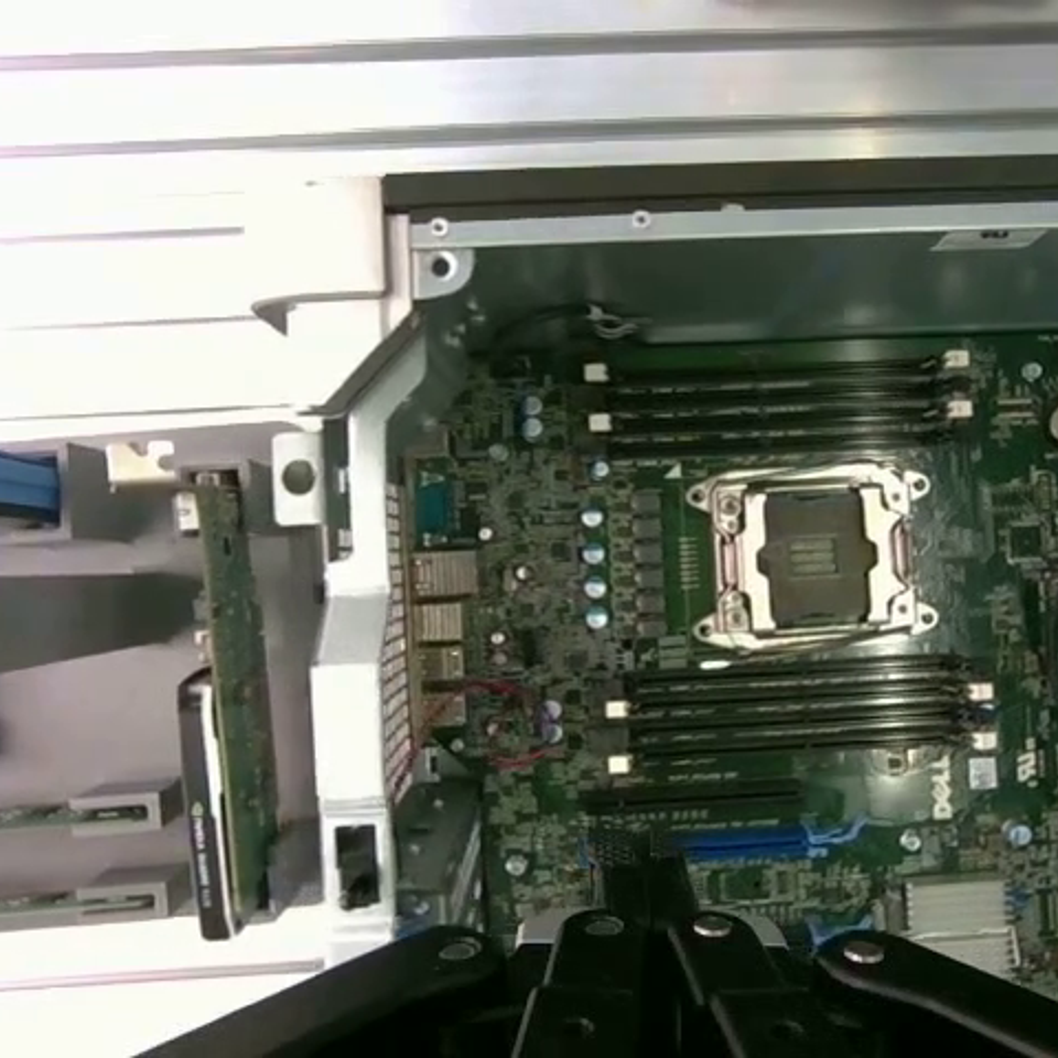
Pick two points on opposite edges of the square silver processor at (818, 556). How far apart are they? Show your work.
Real size ~ 8.2 cm
Endpoints: (715, 563), (910, 550)
Apparent size = sqrt((910 - 715)**2 + (563 - 550)**2) = 195 px
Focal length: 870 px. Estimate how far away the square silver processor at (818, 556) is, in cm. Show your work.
Distance = focal length * real size / apparent size = 870 * 8.2 / 195 = 36.6 cm
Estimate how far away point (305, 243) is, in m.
0.212
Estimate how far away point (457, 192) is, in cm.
21.3
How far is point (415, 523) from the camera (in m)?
0.346
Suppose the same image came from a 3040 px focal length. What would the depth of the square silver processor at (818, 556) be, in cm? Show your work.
Distance = focal length * real size / apparent size = 3040 * 8.2 / 195 = 127.8 cm
